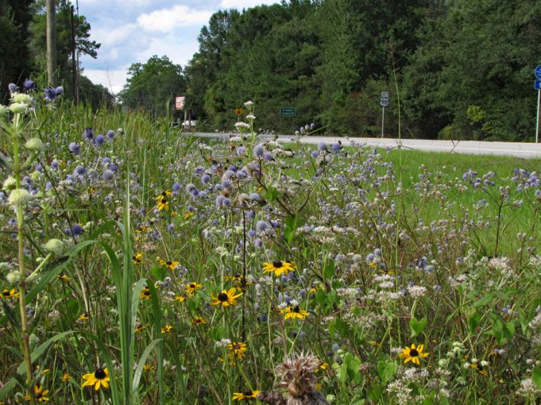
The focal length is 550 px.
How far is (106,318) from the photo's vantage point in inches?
91.8

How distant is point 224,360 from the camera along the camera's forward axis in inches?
71.3

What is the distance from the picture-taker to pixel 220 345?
69.1 inches

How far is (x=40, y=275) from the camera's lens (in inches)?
46.1

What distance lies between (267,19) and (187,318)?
61054mm

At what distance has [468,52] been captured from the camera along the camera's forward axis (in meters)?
28.8

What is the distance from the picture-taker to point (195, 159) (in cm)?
625

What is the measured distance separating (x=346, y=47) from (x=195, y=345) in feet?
124

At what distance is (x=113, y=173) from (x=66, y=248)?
1317mm

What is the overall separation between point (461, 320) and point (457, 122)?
3060 centimetres

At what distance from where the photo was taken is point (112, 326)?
2.20 meters

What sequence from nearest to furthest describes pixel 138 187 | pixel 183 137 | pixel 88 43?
pixel 138 187 → pixel 183 137 → pixel 88 43

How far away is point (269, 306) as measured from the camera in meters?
2.12

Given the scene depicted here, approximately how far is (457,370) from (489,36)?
28650mm

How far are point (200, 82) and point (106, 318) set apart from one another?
66.9 metres

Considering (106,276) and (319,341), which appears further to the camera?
(106,276)

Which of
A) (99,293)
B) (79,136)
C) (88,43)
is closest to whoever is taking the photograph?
(99,293)

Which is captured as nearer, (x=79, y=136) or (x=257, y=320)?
(x=257, y=320)

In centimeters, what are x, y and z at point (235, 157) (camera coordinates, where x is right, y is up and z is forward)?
(-20, 26, 316)

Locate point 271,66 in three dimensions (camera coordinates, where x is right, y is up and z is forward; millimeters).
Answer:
(63, 11216, 45580)

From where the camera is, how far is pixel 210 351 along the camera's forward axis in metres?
2.16

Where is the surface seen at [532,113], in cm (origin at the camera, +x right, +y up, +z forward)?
(1277, 432, 2708)

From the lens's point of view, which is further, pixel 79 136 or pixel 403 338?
pixel 79 136
